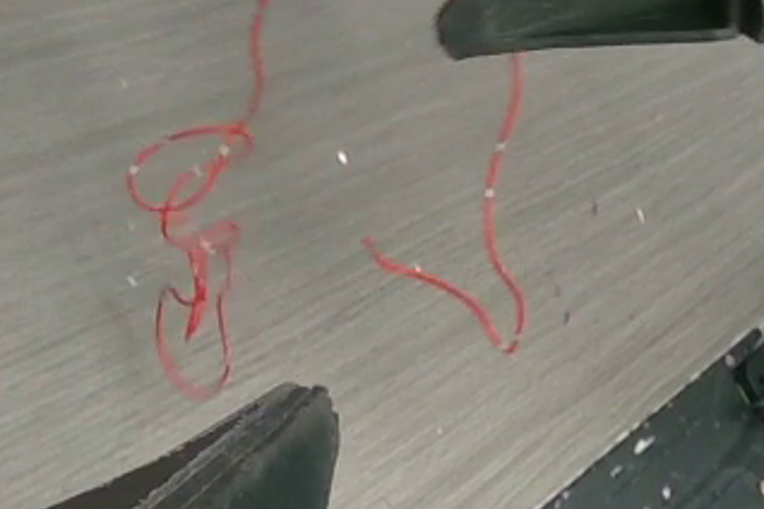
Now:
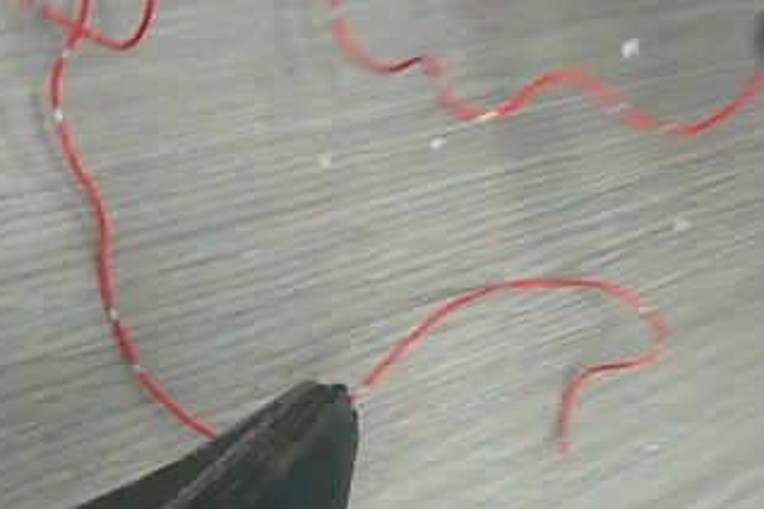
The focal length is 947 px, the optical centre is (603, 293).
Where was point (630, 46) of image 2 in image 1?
[343, 155]
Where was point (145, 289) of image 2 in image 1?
[22, 391]
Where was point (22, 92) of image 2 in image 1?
out of view
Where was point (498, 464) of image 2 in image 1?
hidden
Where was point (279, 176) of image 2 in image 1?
[101, 296]
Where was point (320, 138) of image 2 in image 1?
[125, 265]
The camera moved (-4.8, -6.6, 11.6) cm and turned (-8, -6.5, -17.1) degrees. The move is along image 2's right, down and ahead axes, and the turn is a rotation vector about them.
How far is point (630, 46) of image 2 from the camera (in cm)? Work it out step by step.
In image 1: (343, 155)
Lens distortion: small
Corrected for the turn = (343, 155) rotated by (8, 6.5, 17.1) degrees = (519, -34)
Parallax in x = 519 − 630 = -111 px
Pixels from centre = 519 − 603 = -84 px
Depth = (focal length × move right − pixels from centre × move ahead) ÷ parallax = (947 × (-4.8) − (-84) × 11.6) ÷ (-111) = (-4545.6 − (-974.4)) ÷ (-111) = -3571.2 ÷ (-111) = 32.2 cm
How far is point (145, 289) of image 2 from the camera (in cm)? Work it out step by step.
In image 1: (22, 391)
Lens distortion: too large to triangulate
Depth ≈ 22.8 cm
